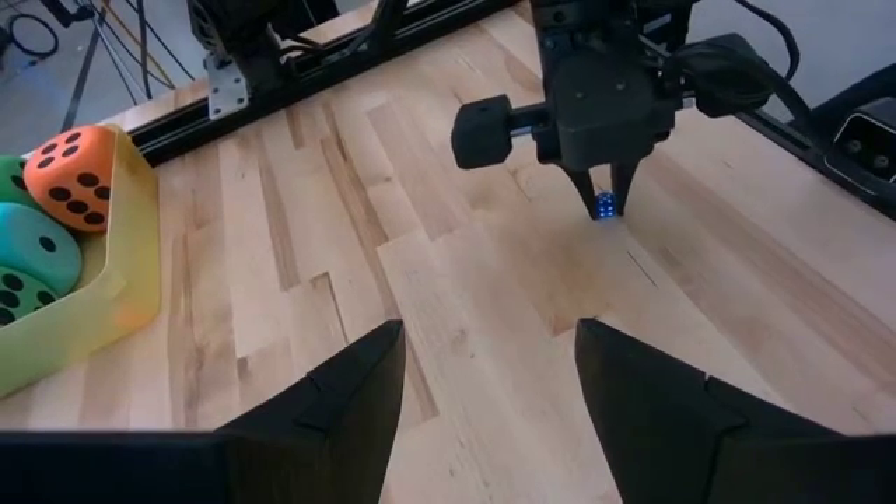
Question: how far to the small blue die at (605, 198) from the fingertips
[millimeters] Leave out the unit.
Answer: 259

